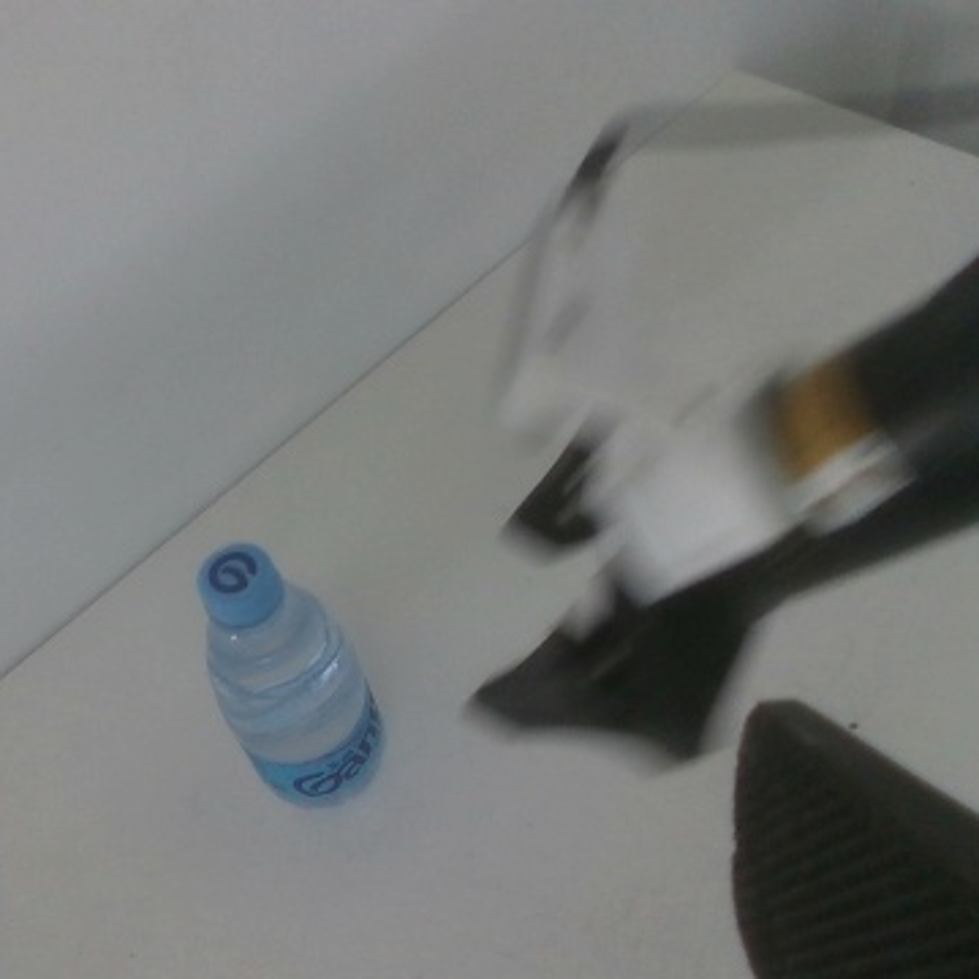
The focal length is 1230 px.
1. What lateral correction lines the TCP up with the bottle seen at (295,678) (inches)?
Left: 0.5 in.
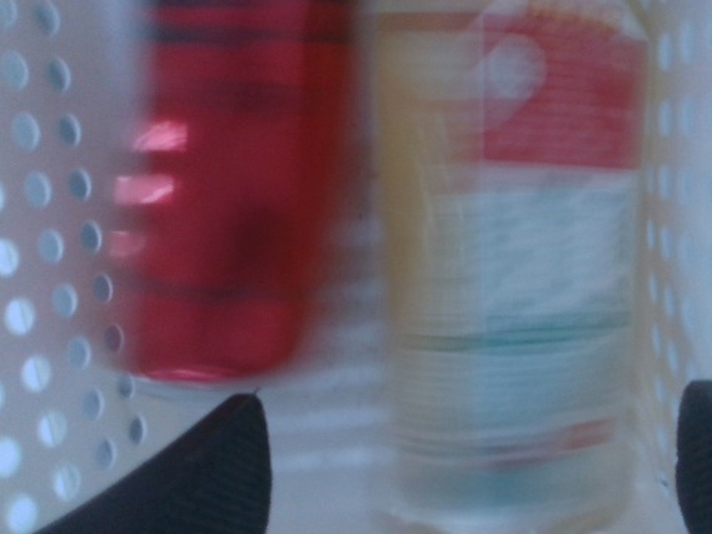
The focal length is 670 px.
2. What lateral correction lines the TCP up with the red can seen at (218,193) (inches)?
Left: 2.6 in.
